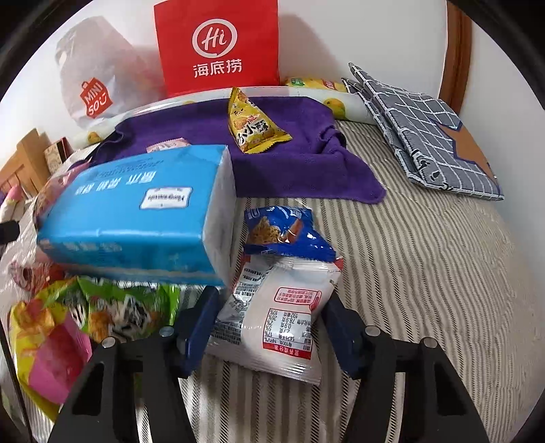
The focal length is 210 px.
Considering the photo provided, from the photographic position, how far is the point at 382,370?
2.02 inches

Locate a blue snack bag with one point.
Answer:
(282,232)

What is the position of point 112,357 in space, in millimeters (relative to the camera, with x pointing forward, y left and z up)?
(50, 57, -44)

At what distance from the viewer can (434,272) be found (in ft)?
0.428

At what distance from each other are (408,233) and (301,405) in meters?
0.157

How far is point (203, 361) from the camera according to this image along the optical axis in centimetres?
9.8

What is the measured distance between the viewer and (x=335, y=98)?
28.5cm

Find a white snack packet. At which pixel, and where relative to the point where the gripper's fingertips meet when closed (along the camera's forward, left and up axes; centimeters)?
[276, 320], offset (-3.5, -0.2, -0.3)

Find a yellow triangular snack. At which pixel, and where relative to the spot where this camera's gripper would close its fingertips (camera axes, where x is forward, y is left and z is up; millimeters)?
[252, 125], offset (82, 20, 161)

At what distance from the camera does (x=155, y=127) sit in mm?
291

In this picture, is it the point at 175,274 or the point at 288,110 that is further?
the point at 288,110

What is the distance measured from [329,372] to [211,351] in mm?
65

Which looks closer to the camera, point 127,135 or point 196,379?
point 196,379

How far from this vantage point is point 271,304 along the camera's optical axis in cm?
10.1

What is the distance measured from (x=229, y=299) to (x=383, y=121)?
31.1 centimetres

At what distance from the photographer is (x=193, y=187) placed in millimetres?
101

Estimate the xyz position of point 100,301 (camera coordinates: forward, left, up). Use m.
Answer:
(0.074, 0.082, -0.031)

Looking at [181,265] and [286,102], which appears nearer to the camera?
[181,265]

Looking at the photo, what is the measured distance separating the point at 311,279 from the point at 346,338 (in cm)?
4.0

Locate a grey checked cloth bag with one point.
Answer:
[422, 133]

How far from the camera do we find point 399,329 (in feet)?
0.348
